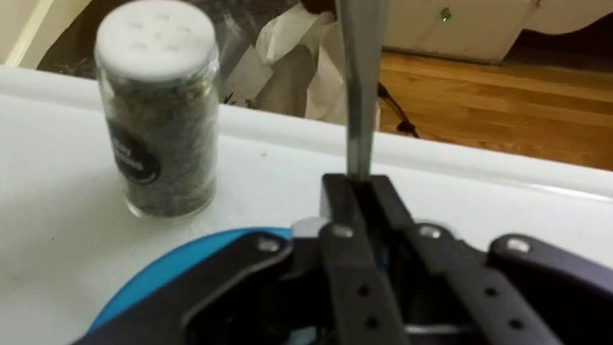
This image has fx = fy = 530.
Quick one: depth of the spot at pixel [603, 279]?
[A] 11cm
[B] 7cm
[A]
What is the distance between the camera and the spot at pixel [98, 299]?
[A] 21cm
[B] 30cm
[C] 44cm
[D] 14cm
[A]
Quick one: depth of the spot at pixel [583, 82]?
[A] 182cm
[B] 285cm
[A]
Distance of the spot at pixel [544, 153] from the lens?
[A] 458cm
[B] 161cm
[C] 272cm
[D] 96cm
[B]
Need depth of the spot at pixel [396, 145] from the camera.
[A] 13cm
[B] 6cm
[C] 28cm
[D] 60cm
[C]
What distance is the spot at pixel [508, 302] from the camera at?
[A] 10cm
[B] 16cm
[A]
Guess how far the spot at pixel [302, 82] is from the lens.
[A] 108cm
[B] 50cm
[C] 23cm
[D] 234cm
[B]
